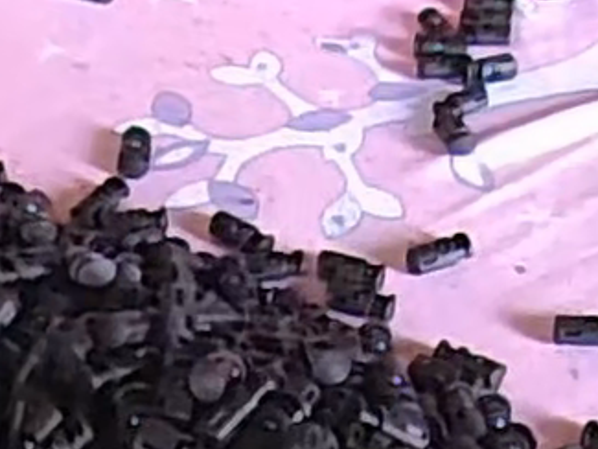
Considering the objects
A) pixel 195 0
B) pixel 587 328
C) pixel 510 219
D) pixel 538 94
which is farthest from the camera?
pixel 195 0

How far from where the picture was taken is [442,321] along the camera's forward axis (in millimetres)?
491

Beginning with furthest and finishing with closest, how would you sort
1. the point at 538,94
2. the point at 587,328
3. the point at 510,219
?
the point at 538,94 → the point at 510,219 → the point at 587,328

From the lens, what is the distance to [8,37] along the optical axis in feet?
2.14

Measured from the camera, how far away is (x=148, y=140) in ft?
1.91

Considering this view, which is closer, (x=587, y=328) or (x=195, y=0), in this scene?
(x=587, y=328)

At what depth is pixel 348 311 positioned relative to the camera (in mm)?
486

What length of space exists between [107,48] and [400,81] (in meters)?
0.15

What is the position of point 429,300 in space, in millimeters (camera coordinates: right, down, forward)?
(52, 31, 499)

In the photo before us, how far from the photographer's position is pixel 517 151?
1.870ft

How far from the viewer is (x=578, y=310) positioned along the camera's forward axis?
1.621ft

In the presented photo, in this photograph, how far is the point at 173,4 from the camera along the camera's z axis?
2.235 feet

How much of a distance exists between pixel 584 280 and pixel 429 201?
7.9 cm

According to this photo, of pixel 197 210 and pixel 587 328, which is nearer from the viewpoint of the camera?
pixel 587 328

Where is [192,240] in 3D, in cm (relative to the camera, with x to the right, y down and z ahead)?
(-4.3, 0.6, 52.1)

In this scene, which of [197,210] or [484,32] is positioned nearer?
[197,210]

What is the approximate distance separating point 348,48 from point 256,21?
0.184 ft

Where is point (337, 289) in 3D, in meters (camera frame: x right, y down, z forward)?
(0.015, 0.026, 0.496)

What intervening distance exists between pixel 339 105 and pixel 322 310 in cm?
14.7

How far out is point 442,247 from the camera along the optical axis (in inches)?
20.25

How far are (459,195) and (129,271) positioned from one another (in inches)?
6.34

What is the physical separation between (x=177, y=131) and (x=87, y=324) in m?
0.20

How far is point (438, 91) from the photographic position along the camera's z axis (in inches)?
23.82
